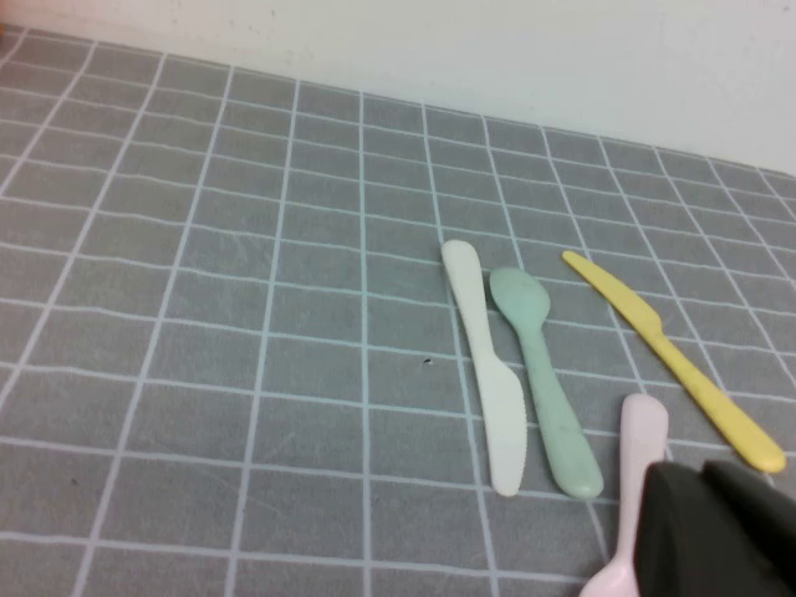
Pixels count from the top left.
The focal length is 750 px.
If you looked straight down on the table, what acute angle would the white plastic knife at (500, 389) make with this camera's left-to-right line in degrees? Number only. 84
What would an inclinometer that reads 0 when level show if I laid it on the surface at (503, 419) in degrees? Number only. 4
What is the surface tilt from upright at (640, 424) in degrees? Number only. 83
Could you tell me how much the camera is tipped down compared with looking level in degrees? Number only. 39
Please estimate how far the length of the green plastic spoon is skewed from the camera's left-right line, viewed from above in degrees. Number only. 82
